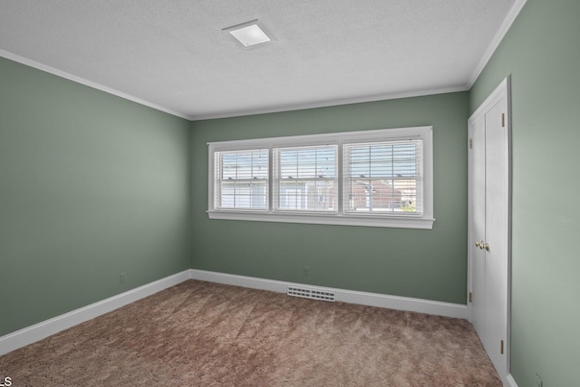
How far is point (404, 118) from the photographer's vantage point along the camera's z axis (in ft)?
11.8

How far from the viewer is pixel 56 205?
2961mm

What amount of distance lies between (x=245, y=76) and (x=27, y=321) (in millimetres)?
3144

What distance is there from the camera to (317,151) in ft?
13.4

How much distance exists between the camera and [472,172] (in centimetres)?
315

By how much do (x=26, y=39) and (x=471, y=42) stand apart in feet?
11.6

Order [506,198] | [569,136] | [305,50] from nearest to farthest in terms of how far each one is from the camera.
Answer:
[569,136] < [506,198] < [305,50]

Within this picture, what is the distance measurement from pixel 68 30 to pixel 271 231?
3077 mm

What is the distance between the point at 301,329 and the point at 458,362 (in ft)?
4.71

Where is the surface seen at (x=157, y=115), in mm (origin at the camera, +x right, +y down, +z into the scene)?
(-1883, -1106, 4172)

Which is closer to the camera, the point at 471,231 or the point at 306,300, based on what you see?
the point at 471,231

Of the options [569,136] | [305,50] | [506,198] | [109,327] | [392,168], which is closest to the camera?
[569,136]

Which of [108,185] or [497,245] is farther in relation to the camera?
[108,185]

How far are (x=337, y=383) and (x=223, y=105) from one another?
3.51m

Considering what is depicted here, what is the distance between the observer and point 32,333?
2.72 metres

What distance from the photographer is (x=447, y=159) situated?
3413mm

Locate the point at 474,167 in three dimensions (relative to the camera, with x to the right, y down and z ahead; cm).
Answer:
(192, -27, 308)

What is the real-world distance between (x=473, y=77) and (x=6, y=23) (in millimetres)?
4008

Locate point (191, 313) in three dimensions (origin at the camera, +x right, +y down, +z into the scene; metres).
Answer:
(-1.16, 1.41, 3.44)

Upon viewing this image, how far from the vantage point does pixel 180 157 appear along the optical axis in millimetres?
4595

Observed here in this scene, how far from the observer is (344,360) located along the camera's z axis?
2.51 meters

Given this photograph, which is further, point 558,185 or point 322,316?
point 322,316

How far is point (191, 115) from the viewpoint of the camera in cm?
471
